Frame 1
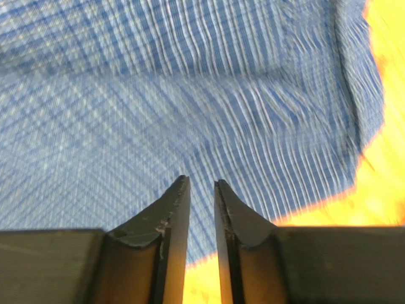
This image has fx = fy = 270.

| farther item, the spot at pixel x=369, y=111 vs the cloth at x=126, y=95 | the spot at pixel x=369, y=111 |
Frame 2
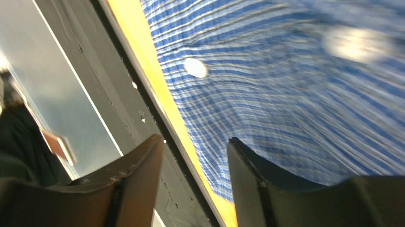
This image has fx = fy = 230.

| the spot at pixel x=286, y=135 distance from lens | 13.9cm |
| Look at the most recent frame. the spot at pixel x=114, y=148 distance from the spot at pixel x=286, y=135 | 28.9cm |
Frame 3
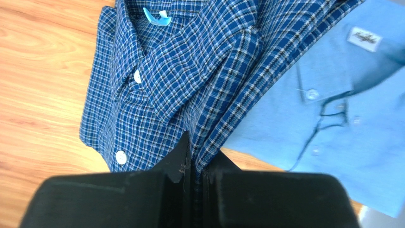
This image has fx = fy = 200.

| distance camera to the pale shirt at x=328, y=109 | 23.5cm |
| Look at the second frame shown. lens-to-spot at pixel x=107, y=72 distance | 27.2cm |
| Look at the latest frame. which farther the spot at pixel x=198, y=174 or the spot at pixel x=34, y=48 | the spot at pixel x=34, y=48 |
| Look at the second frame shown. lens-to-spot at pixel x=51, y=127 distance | 54.7cm |
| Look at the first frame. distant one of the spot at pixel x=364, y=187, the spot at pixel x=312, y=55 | the spot at pixel x=364, y=187 |
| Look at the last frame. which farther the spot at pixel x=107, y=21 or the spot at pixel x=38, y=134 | the spot at pixel x=38, y=134 |
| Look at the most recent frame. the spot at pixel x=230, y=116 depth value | 8.5cm |
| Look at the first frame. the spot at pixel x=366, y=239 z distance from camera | 3.3cm |
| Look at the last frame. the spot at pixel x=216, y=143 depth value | 8.7cm |
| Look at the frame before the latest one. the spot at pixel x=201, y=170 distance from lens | 24.5cm |
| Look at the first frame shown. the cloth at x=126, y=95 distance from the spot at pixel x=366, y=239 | 15.6cm |
